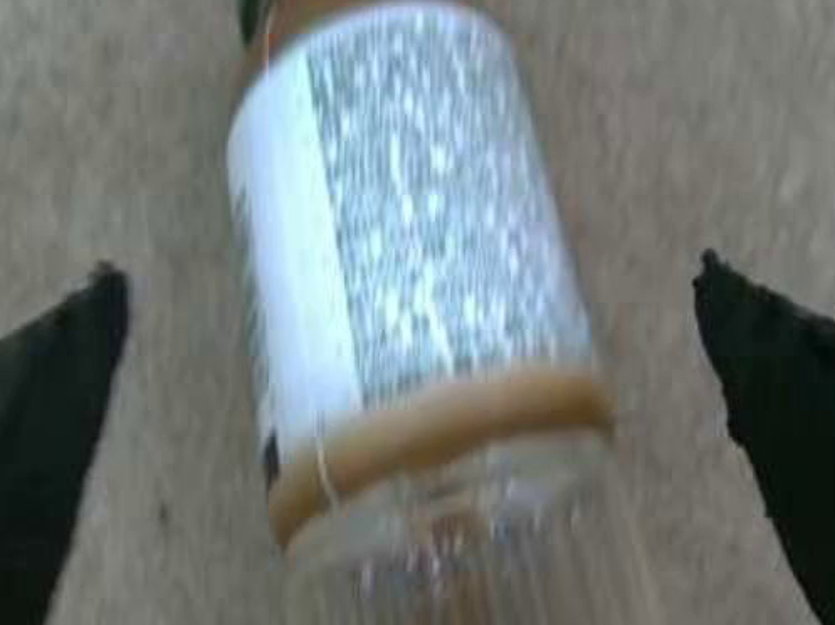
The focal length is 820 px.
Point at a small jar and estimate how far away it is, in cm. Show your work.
Location: (390, 178)
Edges: (252, 360), (584, 311)
Size in the image = √((584 - 252)² + (360 - 311)²) = 336 px
Real size ≈ 5.1 cm
Distance from the camera = focal length × real size / size in the image = 820 × 5.1 / 336 = 12.4 cm
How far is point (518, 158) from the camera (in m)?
0.127
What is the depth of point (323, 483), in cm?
11.5
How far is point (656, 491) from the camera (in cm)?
14.4
